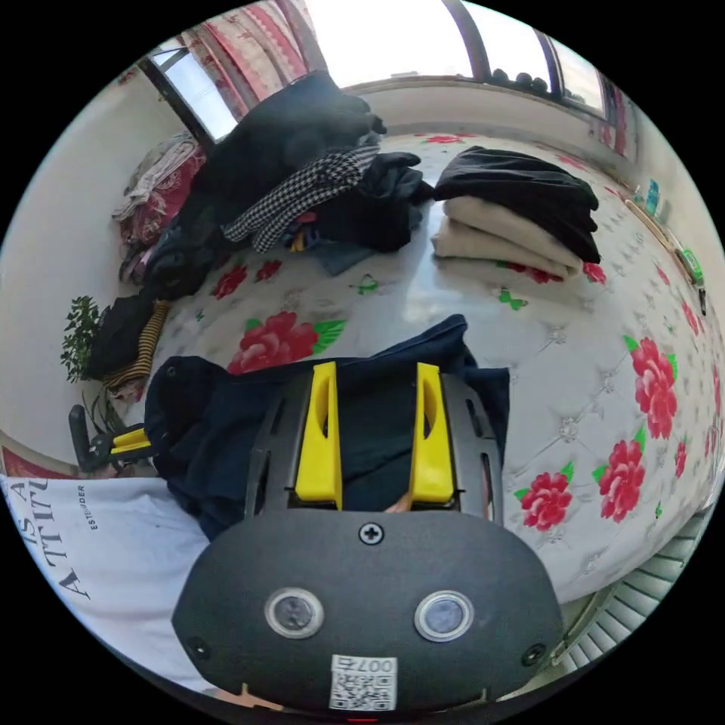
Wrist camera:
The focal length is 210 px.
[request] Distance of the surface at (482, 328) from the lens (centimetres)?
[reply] 28.6 cm
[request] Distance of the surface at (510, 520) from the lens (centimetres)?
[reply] 18.8 cm
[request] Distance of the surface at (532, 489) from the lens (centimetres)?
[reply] 19.4 cm
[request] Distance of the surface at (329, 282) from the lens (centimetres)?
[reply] 40.0 cm
